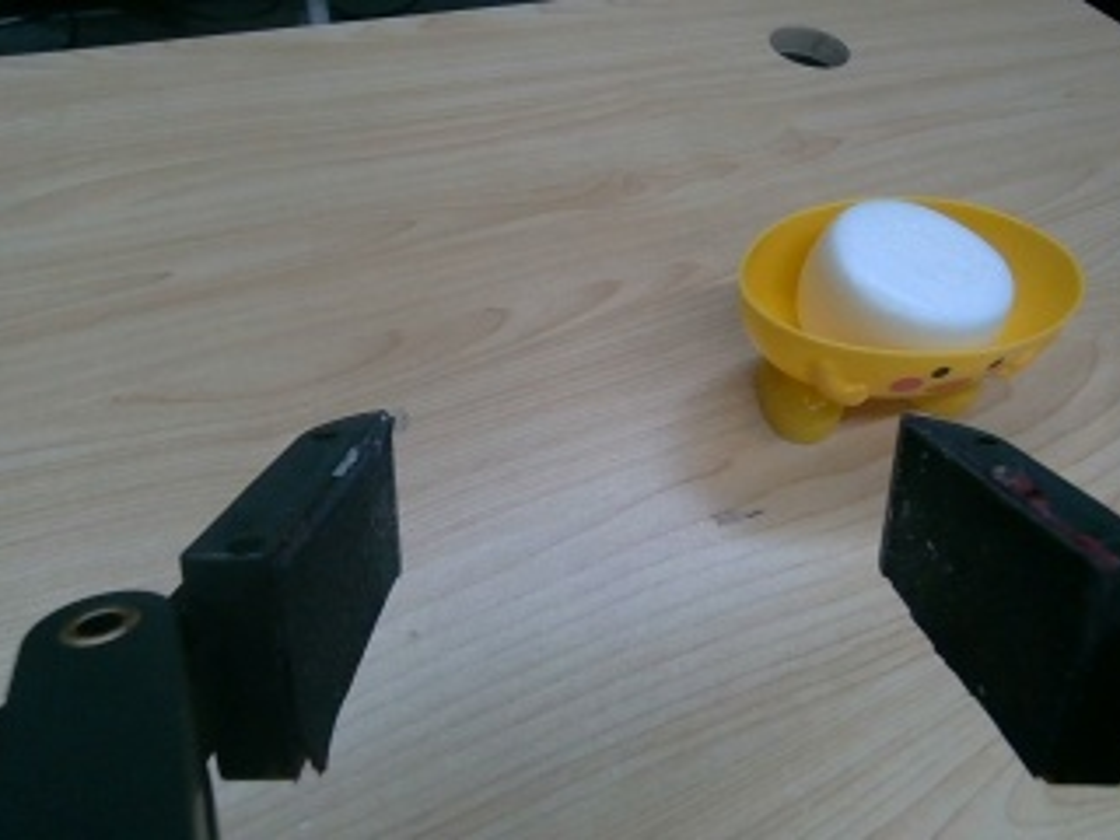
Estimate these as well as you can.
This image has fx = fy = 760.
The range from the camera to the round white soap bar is 23.8 cm.
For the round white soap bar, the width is 6.6 cm.
